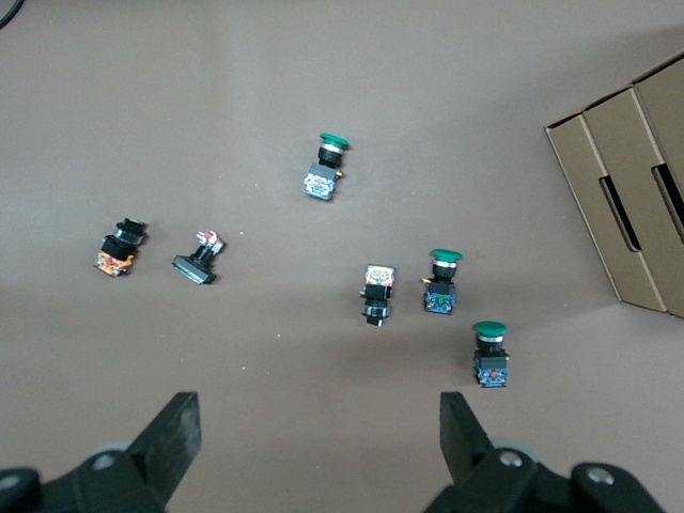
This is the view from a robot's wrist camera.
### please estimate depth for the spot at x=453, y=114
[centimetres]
51.7 centimetres from the camera.

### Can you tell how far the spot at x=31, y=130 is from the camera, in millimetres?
Around 554 millimetres.

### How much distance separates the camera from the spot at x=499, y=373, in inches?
Depth: 20.1 inches.

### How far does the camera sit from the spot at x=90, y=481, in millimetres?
98 millimetres or so.

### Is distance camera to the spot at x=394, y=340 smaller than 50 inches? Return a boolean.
true

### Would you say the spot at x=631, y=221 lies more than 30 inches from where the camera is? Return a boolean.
false

